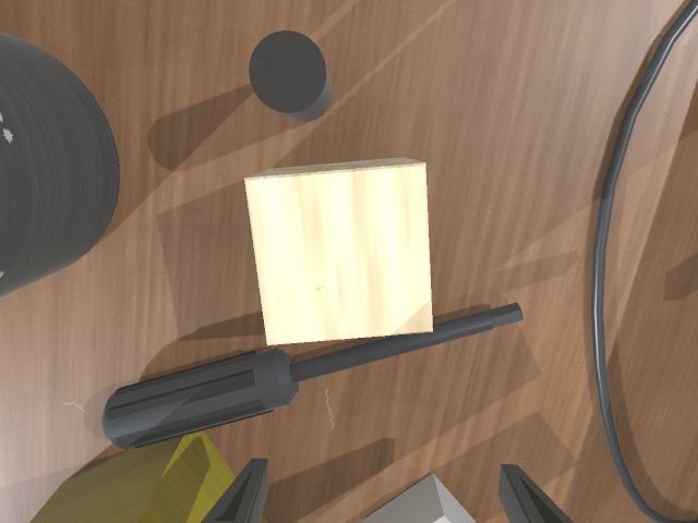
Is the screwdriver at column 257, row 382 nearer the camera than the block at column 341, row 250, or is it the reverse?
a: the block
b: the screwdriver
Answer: a
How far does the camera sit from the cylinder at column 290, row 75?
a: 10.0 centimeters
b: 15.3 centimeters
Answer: a
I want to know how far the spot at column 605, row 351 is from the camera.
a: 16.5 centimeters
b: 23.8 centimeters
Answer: a
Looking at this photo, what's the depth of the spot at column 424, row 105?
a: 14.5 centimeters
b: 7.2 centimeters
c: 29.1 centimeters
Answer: a
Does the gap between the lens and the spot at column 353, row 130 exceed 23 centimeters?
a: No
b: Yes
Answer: a
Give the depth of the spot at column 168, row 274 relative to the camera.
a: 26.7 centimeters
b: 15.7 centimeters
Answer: b
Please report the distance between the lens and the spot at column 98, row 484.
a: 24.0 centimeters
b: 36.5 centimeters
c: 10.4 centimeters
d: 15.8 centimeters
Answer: d
